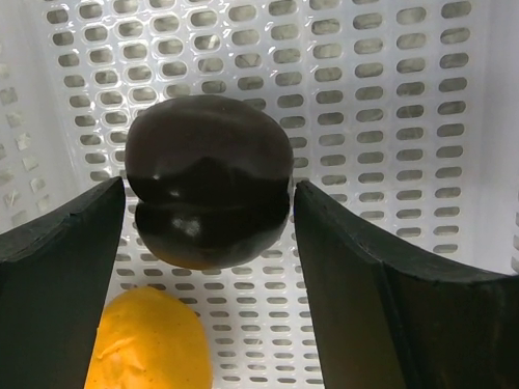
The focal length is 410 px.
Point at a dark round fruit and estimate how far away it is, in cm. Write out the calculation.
Location: (209, 161)
Edge pixels: (209, 95), (209, 268)
Apparent size = 268 − 95 = 173 px
True size ≈ 6.0 cm
Distance from the camera = focal length × true size / apparent size = 410 × 6.0 / 173 = 14.2 cm
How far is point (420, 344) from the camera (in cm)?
5.7
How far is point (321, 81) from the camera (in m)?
0.167
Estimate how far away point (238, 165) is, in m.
0.132
